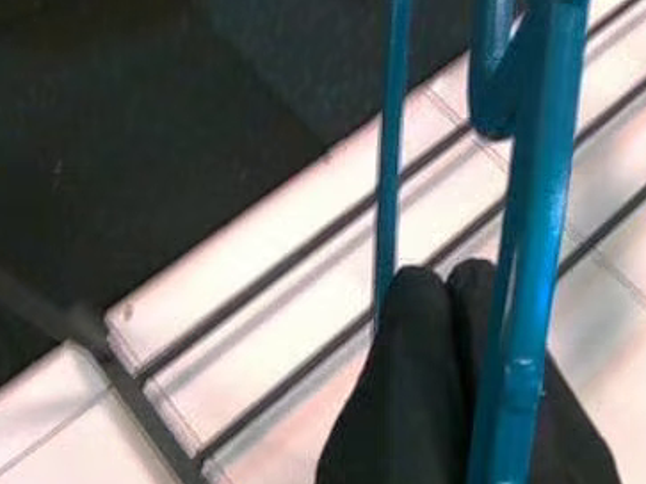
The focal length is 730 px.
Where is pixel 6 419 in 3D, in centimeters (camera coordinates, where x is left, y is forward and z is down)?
(34.9, 85.6, 19.6)

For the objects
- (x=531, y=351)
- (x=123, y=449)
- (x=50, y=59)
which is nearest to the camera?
(x=531, y=351)

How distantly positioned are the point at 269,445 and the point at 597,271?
45.0 centimetres

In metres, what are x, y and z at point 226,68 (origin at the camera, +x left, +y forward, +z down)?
(0.130, 1.002, -0.239)

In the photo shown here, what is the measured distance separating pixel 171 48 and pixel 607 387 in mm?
724

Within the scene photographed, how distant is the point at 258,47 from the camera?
101.2 centimetres

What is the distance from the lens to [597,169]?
0.931 meters

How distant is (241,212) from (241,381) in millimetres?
210

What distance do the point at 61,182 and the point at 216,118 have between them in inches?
8.23

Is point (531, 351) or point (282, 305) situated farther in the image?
point (282, 305)

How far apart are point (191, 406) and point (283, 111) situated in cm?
39.6

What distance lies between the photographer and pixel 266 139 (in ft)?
3.159

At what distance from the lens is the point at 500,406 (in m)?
0.057

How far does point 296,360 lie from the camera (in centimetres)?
86.5

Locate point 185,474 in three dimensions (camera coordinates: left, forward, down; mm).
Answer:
(144, 809, 249)

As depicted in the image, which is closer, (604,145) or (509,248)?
(509,248)

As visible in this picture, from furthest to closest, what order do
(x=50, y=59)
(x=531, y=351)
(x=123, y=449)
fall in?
1. (x=50, y=59)
2. (x=123, y=449)
3. (x=531, y=351)

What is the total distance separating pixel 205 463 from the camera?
823 mm

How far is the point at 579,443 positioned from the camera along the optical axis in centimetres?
6.7

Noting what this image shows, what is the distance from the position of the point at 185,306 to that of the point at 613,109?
2.053 ft

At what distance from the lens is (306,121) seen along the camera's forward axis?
970 millimetres

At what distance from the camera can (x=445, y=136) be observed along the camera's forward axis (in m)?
0.961

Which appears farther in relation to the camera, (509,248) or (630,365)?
(630,365)
